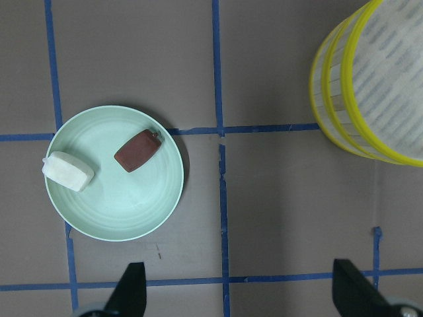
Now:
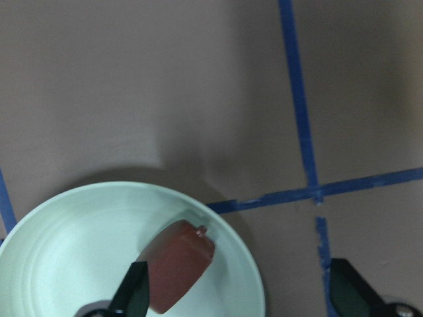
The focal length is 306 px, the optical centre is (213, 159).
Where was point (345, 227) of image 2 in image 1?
[235, 152]
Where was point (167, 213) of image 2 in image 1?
[141, 128]
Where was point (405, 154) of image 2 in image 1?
[270, 117]
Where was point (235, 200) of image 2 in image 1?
[178, 128]
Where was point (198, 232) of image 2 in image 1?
[153, 135]
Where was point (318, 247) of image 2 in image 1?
[219, 161]
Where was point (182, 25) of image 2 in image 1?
[162, 35]
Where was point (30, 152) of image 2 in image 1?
[77, 87]
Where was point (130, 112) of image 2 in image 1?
[130, 74]
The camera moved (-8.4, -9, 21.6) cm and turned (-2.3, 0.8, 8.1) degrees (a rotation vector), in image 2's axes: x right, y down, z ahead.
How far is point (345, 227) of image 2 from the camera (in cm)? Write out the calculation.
Same point in image 1: (235, 152)
Lens distortion: small
Without the rotation = (235, 152) rotated by (2.3, -0.8, -8.1) degrees = (229, 137)
Shift in x = 229 − 345 = -116 px
Pixels from centre = 229 − 213 = 16 px
Depth = (focal length × move right − pixels from centre × move ahead) / shift = (306 × (-8.4) − 16 × 21.6) / (-116) = (-2570.4 − 345.6) / (-116) = -2916 / (-116) = 25.1 cm
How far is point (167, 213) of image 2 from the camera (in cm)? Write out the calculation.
Same point in image 1: (141, 128)
Lens distortion: small
Without the rotation = (141, 128) rotated by (2.3, -0.8, -8.1) degrees = (132, 126)
Shift in y = 126 − 213 = -87 px
Pixels from centre = 126 − 159 = -33 px
Depth = (focal length × move down − pixels from centre × move ahead) / shift = (306 × (-9) − (-33) × 21.6) / (-87) = (-2754 − (-712.8)) / (-87) = -2041.2 / (-87) = 23.5 cm
